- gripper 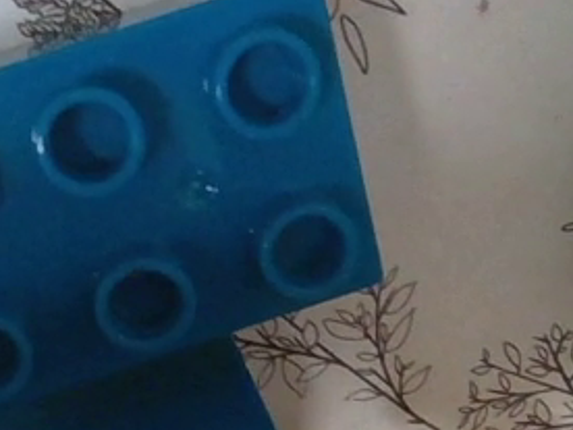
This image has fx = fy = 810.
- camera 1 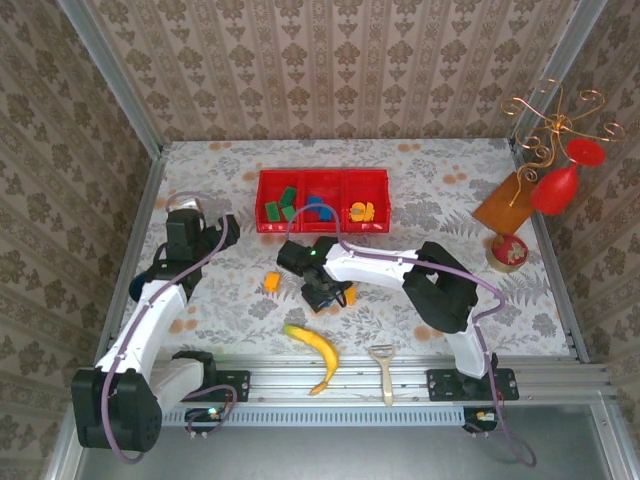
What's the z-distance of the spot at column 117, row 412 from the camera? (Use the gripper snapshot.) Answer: approx. 8.5cm
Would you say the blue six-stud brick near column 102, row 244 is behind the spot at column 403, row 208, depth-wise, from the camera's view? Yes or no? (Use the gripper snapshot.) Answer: no
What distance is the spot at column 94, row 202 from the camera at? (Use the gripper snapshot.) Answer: approx. 7.1cm
